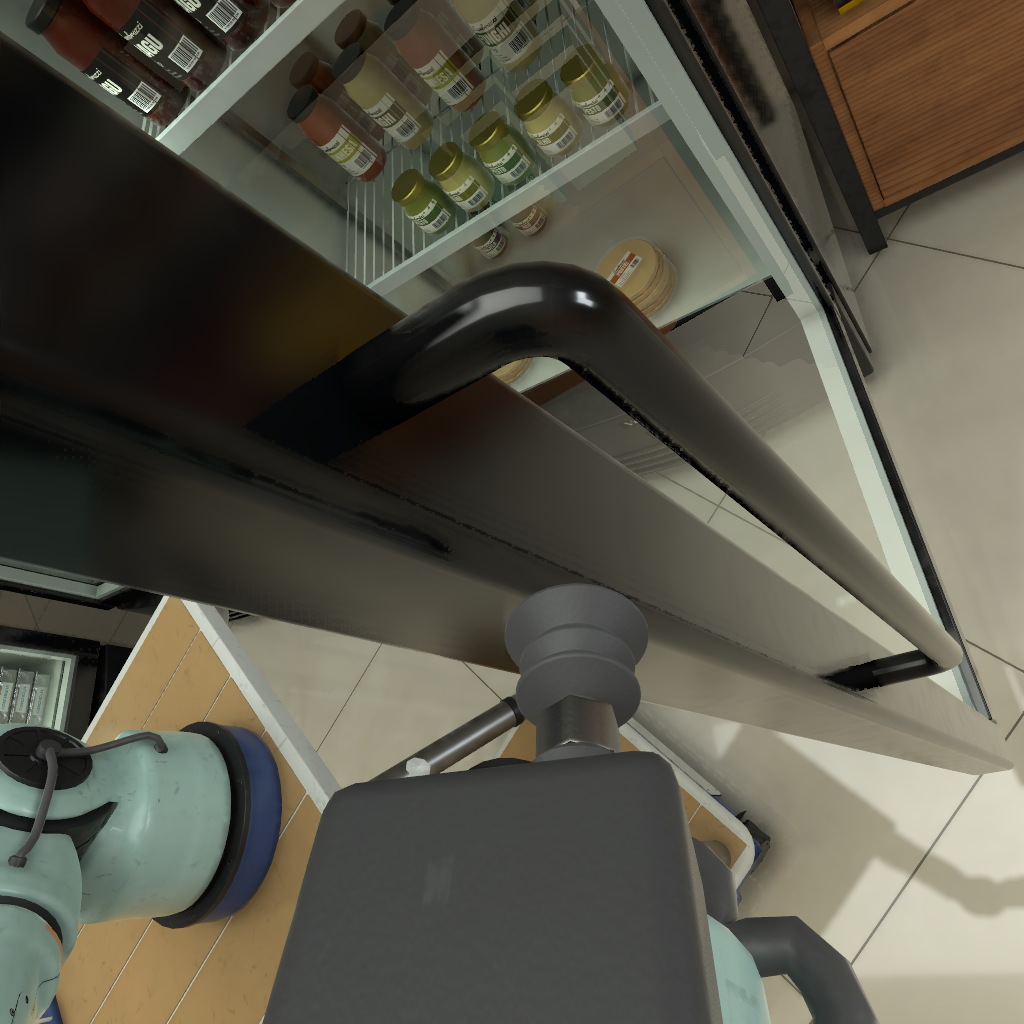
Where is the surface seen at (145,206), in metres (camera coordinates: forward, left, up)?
(0.101, 0.049, 0.041)

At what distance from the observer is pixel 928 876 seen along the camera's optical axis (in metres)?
1.183

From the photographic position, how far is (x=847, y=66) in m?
1.149

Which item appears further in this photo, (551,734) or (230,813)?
(230,813)

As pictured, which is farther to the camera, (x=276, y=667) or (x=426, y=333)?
(x=276, y=667)

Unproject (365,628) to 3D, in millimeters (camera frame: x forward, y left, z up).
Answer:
(162, 31, -25)

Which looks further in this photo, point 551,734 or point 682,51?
point 682,51

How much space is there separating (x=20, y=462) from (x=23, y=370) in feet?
0.051

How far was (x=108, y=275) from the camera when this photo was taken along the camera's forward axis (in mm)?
93

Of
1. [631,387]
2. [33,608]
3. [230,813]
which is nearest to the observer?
[631,387]

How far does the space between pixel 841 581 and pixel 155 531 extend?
0.630ft

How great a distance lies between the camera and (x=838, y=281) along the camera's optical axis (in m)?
1.293

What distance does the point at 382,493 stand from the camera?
121 millimetres

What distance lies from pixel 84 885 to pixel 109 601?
1.886 meters

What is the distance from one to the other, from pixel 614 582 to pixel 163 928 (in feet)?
2.480

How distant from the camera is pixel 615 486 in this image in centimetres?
20.0

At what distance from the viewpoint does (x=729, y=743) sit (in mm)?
1423

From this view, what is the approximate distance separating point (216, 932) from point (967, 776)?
1.099 metres

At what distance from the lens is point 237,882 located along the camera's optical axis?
64.4 cm

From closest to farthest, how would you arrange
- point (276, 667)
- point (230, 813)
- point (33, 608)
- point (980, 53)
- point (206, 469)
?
point (206, 469), point (230, 813), point (980, 53), point (276, 667), point (33, 608)

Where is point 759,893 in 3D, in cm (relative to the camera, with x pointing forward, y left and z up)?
(131.8, -42.7, -65.9)

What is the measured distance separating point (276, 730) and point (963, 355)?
1320mm

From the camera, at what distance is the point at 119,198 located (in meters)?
0.098
